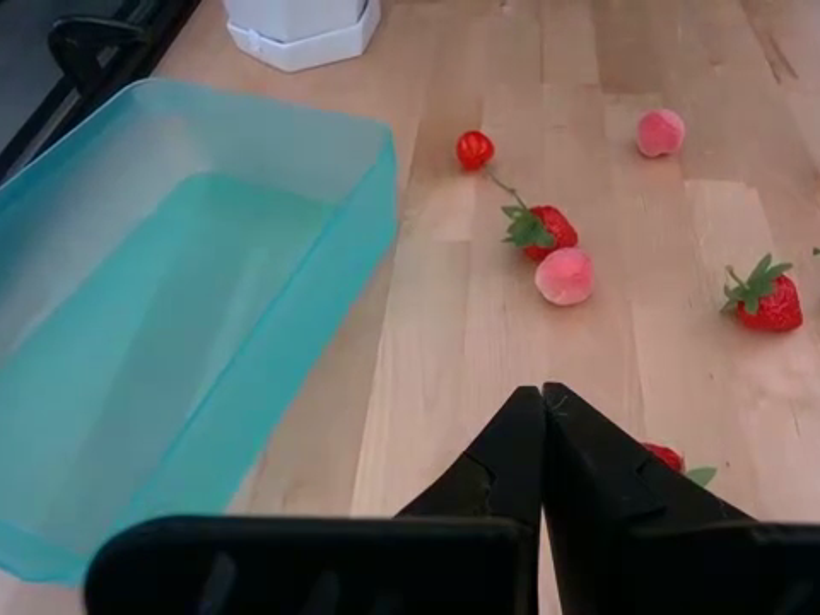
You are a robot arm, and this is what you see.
Q1. If air were blown at the pink berry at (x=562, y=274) from the photo's middle outward, which way would the pink berry be pushed, left or right?
(A) right
(B) left
A1. A

Q2. Starting at the pink berry and applying the offset to the strawberry at (x=764, y=299) twice, on which side of the strawberry at (x=764, y=299) do you land, left or right?
(A) right
(B) left
A2. A

